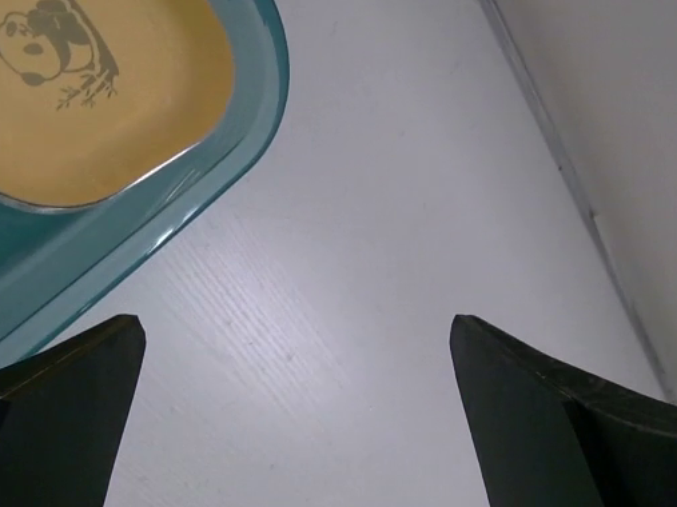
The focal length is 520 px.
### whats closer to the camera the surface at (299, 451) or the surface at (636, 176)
surface at (299, 451)

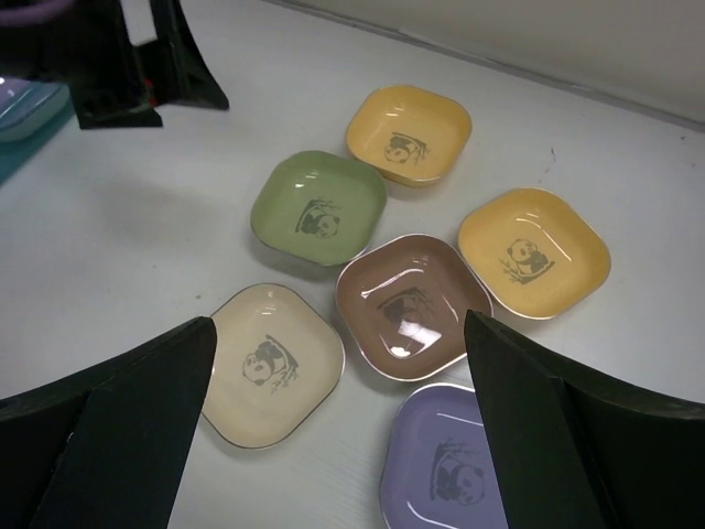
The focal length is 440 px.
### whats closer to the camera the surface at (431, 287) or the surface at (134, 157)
surface at (431, 287)

